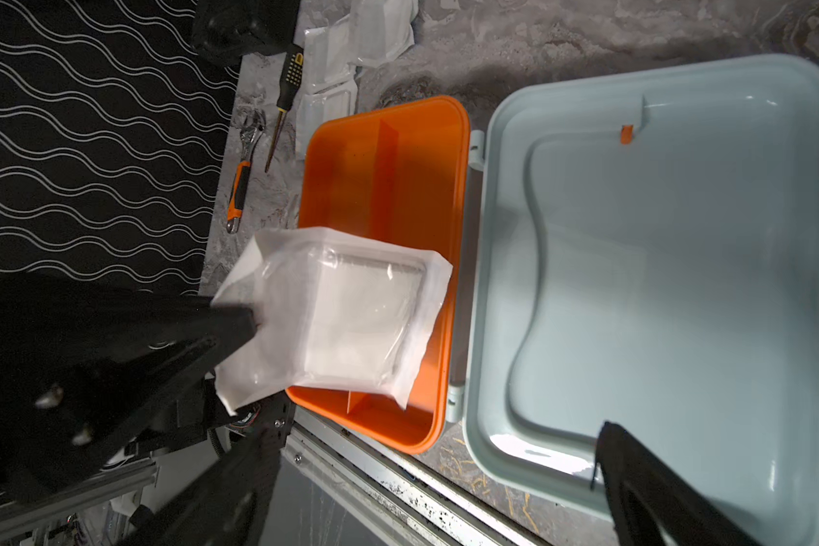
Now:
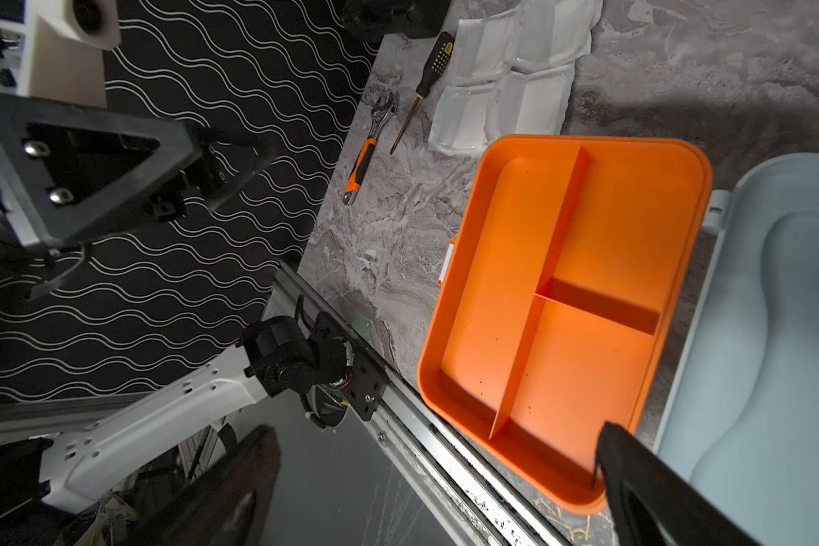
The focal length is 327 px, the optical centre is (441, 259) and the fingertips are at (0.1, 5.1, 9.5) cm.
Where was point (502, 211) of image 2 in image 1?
[334, 196]
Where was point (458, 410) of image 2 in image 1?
[324, 398]
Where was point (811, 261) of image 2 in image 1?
[557, 178]
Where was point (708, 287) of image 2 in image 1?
[484, 218]
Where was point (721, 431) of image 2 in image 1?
[517, 346]
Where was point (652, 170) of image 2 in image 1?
[433, 128]
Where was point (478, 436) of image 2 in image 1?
[342, 417]
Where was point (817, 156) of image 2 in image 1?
[537, 88]
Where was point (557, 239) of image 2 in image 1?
[378, 208]
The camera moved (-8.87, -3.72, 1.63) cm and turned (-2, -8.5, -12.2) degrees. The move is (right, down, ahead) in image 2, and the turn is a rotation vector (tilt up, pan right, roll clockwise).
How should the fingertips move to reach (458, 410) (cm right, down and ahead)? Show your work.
Same point in image 1: (324, 398)
Lens distortion: small
Corrected for the turn = (324, 398) rotated by (2, 8.5, 12.2) degrees = (354, 358)
Parallax in x = 354 - 458 = -104 px
Pixels from centre = 354 - 441 = -87 px
Depth = (focal length * move right - pixels from centre * move ahead) / parallax = (327 * (-8.87) - (-87) * 1.63) / (-104) = (-2900.49 - (-141.81)) / (-104) = -2758.68 / (-104) = 26.5 cm
Right of the camera ~ 1.4 cm
Down from the camera ~ 11.4 cm
Offset = (right, down, depth) - fingertips = (1.4, 11.4, 26.5) - (0.1, 5.1, 9.5) = (1.3, 6.3, 17.0) cm
Between the fingers? no
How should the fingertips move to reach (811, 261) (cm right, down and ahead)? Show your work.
Same point in image 1: (557, 178)
Lens distortion: small
Corrected for the turn = (557, 178) rotated by (2, 8.5, 12.2) degrees = (634, 194)
Parallax in x = 634 - 811 = -177 px
Pixels from centre = 634 - 441 = 193 px
Depth = (focal length * move right - pixels from centre * move ahead) / parallax = (327 * (-8.87) - 193 * 1.63) / (-177) = (-2900.49 - 314.59) / (-177) = -3215.08 / (-177) = 18.2 cm
Right of the camera = (x - centre x) * depth / focal length = (811 - 441) * 18.2 / 327 = 20.6 cm
Down from the camera = (y - centre y) * depth / focal length = (261 - 259) * 18.2 / 327 = 0.1 cm
Offset = (right, down, depth) - fingertips = (20.6, 0.1, 18.2) - (0.1, 5.1, 9.5) = (20.5, -5.0, 8.7) cm
Between the fingers? no
